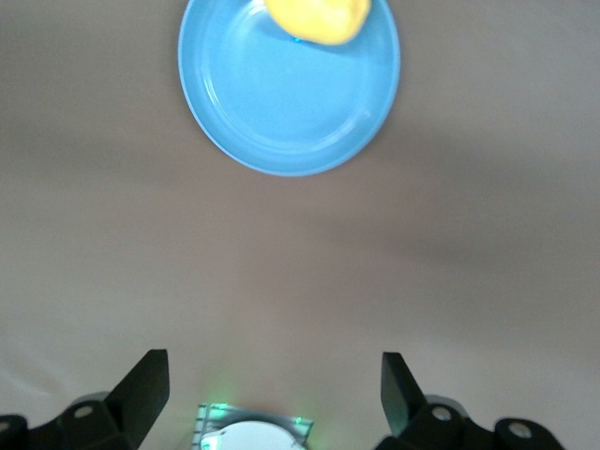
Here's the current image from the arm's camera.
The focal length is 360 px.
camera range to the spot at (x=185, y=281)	47 centimetres.
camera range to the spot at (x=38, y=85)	36 centimetres.
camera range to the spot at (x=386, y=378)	14 centimetres.
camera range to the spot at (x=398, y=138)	38 centimetres.
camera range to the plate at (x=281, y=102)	36 centimetres.
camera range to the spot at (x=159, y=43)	34 centimetres.
